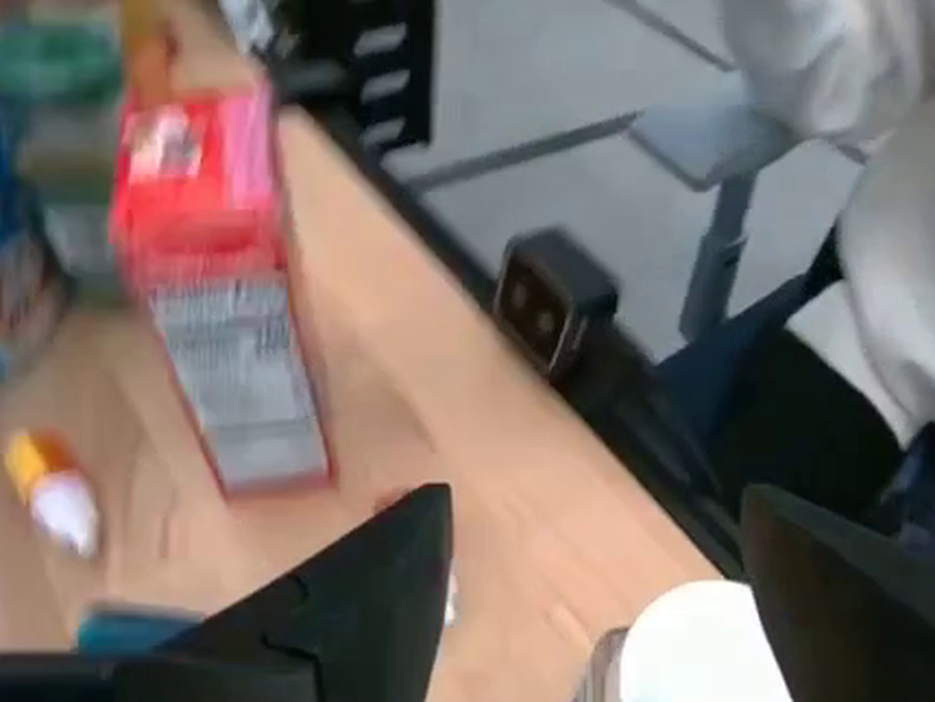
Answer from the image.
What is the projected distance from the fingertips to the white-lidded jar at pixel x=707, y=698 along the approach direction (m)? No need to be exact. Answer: 0.01m
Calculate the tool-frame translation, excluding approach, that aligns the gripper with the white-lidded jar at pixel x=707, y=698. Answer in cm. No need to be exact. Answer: right 2cm, then down 4cm
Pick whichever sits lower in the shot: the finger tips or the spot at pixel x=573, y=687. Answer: the spot at pixel x=573, y=687
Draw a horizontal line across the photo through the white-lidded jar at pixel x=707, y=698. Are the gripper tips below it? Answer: no
